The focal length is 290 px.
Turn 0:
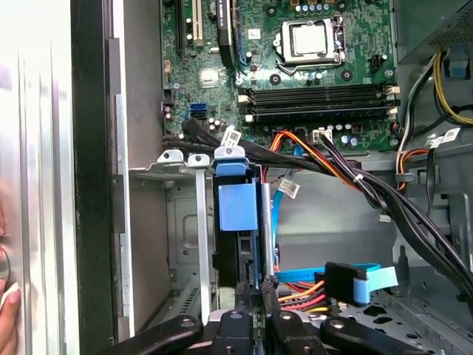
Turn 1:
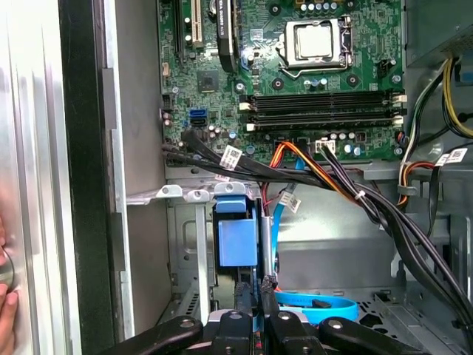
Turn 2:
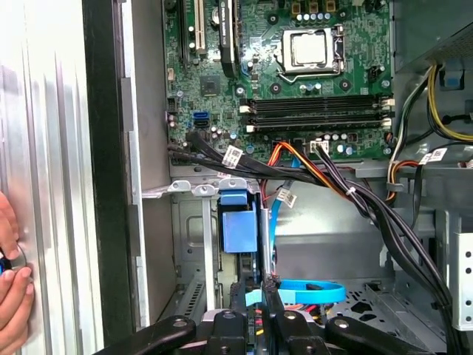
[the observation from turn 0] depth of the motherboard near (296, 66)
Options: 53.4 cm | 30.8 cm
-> 30.8 cm
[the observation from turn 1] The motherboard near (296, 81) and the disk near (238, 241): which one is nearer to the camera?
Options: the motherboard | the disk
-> the disk
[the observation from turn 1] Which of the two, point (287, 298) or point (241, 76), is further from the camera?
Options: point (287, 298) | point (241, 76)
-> point (241, 76)
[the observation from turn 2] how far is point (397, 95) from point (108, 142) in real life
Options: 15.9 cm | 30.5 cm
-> 30.5 cm
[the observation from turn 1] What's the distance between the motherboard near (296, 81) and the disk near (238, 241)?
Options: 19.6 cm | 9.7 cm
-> 19.6 cm
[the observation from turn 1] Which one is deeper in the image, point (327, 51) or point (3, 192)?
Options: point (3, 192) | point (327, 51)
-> point (3, 192)
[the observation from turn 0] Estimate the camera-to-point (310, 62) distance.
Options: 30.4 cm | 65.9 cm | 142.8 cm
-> 30.4 cm
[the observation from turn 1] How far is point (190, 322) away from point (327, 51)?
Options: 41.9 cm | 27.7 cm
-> 27.7 cm
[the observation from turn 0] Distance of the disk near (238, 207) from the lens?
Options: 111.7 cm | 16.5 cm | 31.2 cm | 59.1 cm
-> 16.5 cm
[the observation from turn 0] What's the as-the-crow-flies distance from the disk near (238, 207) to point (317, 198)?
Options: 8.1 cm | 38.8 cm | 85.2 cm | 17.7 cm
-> 17.7 cm
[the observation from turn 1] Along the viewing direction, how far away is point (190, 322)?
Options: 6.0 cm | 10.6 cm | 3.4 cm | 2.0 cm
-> 10.6 cm
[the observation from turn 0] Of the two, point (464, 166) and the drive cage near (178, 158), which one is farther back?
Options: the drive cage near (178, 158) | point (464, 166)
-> point (464, 166)
